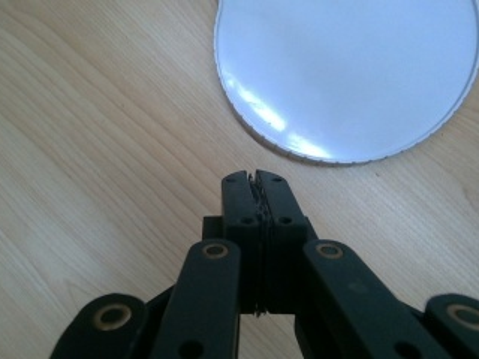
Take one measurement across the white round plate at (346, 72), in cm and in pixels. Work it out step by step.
Actual size: about 15.6 cm
Edges: (222, 81), (472, 81)
Size in pixels = 472 - 222 = 250 px
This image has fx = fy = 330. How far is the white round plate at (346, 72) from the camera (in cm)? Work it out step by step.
Distance from the camera = focal length * actual size / size in pixels = 330 * 15.6 / 250 = 20.6 cm
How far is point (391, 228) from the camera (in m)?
0.211
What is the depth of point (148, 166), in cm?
23.5
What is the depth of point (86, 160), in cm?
24.2
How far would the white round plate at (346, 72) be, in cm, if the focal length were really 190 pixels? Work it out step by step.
Distance from the camera = focal length * actual size / size in pixels = 190 * 15.6 / 250 = 11.9 cm
